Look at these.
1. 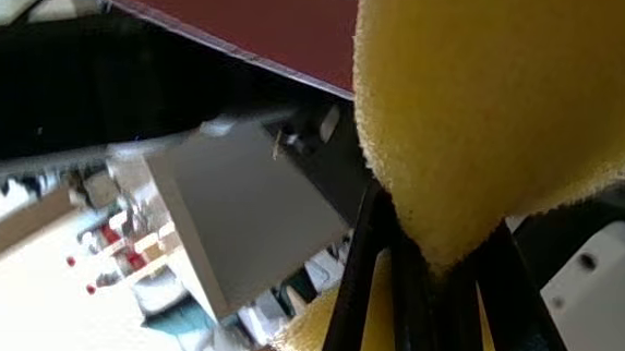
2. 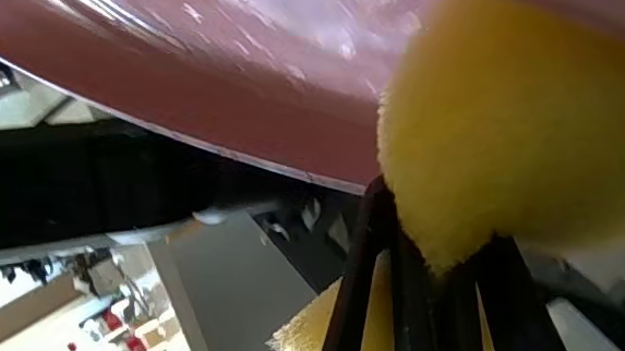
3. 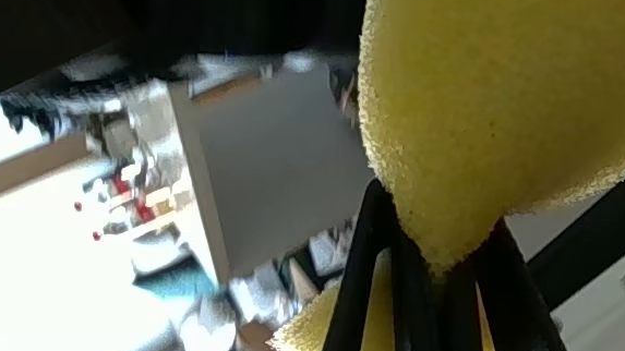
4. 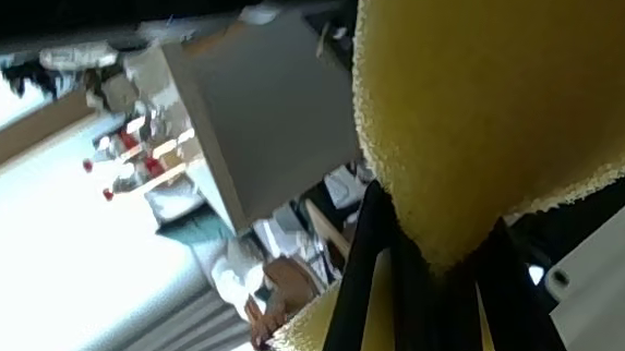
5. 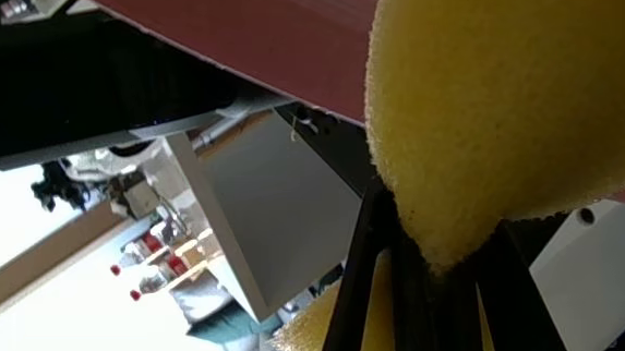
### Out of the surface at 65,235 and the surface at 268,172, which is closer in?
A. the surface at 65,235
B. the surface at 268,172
B

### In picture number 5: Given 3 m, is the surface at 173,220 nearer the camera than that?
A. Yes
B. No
A

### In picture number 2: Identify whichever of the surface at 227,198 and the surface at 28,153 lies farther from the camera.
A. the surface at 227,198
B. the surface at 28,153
A

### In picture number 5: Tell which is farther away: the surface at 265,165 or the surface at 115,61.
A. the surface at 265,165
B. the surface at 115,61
A

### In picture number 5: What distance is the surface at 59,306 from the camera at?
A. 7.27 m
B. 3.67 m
B

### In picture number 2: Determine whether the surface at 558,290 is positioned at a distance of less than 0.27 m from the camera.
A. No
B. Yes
A

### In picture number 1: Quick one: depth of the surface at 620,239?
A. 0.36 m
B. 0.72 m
A

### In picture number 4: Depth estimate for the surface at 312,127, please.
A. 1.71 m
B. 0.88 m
A

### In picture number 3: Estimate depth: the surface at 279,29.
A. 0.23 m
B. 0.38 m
B

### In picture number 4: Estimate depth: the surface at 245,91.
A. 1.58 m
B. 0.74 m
A

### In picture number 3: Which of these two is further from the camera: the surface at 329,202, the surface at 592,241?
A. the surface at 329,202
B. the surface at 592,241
A

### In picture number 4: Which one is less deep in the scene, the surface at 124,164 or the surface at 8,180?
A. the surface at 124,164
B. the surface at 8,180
A

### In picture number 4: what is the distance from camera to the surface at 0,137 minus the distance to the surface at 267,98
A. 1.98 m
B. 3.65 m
A

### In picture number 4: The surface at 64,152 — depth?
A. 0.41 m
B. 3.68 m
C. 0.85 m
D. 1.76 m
B

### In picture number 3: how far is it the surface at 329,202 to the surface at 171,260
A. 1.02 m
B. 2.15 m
B

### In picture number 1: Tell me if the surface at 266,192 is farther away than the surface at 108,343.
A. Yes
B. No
B

